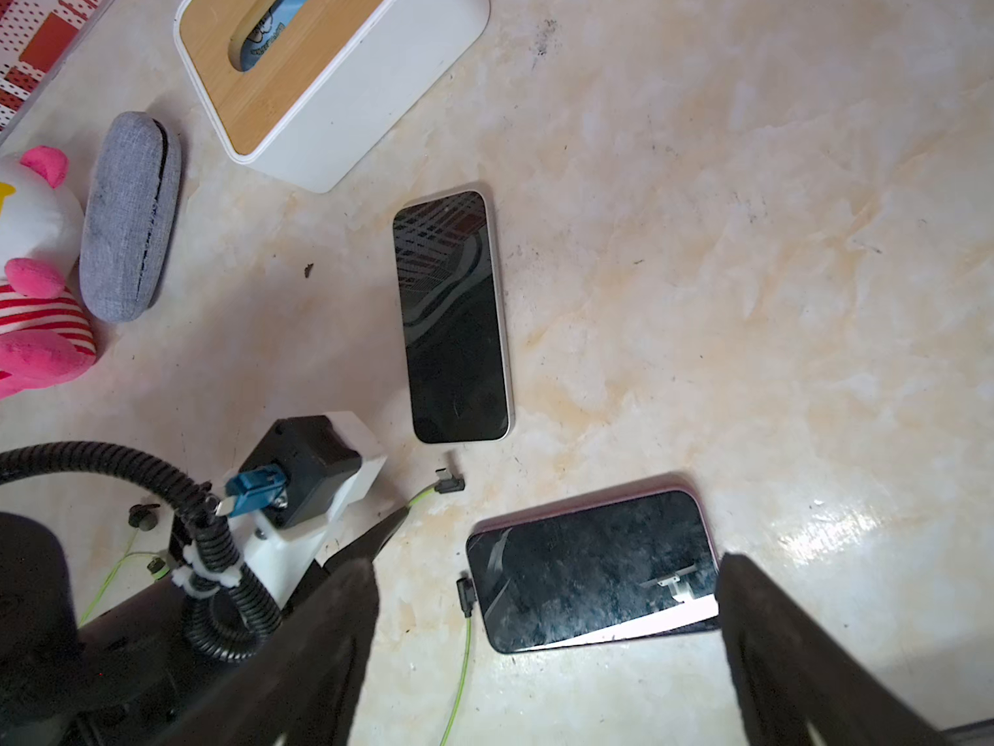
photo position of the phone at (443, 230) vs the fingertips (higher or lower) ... higher
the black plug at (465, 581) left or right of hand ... left
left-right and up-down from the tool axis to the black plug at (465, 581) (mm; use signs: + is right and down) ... [-52, 168]
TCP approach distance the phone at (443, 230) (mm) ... 224
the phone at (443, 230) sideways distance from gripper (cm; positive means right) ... -7
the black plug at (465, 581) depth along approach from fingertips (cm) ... 13
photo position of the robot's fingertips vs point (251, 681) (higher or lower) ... higher
